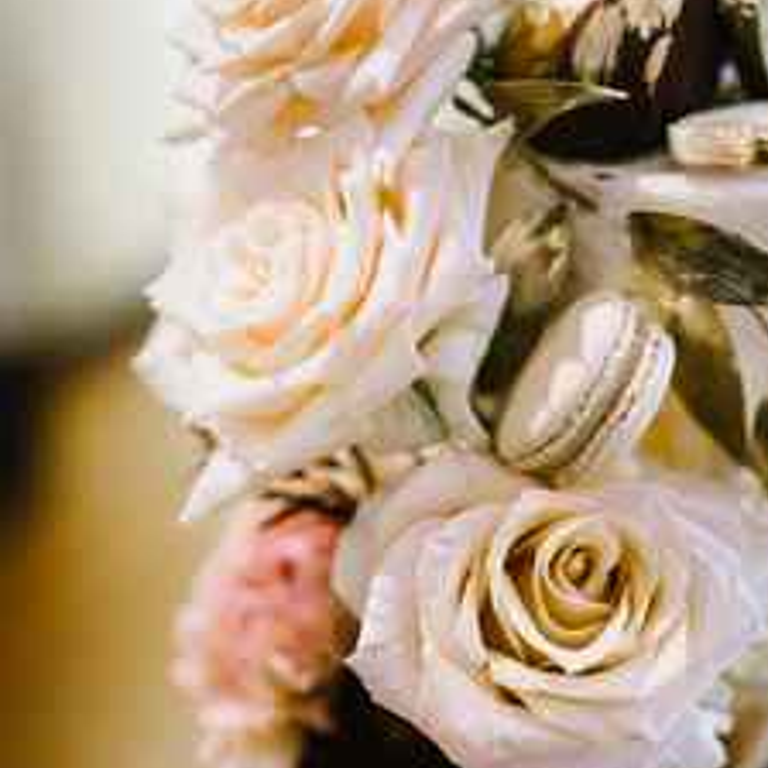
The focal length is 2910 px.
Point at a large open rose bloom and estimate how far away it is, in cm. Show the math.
Position in the image: (560, 618)
Edges: (344, 598), (762, 632)
Size in the image = √((762 − 344)² + (632 − 598)²) = 419 px
Actual size ≈ 8.6 cm
Depth = focal length × actual size / size in the image = 2910 × 8.6 / 419 = 59.7 cm
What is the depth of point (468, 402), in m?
0.641
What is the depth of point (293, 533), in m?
0.696
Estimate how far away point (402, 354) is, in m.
0.593
